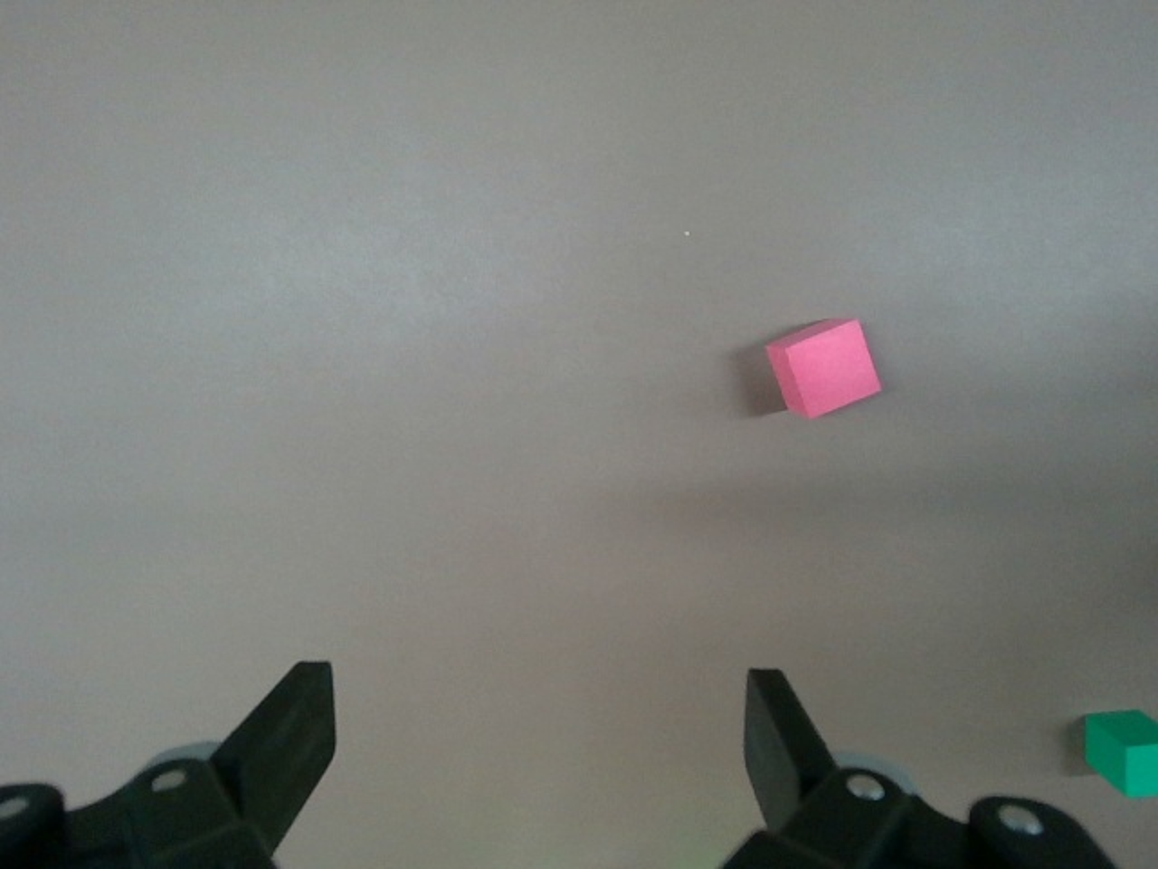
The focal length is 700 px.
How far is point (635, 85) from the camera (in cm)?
55.5
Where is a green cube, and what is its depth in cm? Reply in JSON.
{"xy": [1126, 750], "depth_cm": 59.9}
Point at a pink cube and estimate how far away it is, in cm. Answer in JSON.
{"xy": [824, 368], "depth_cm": 53.4}
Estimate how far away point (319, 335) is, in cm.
59.3
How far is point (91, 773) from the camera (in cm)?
66.9
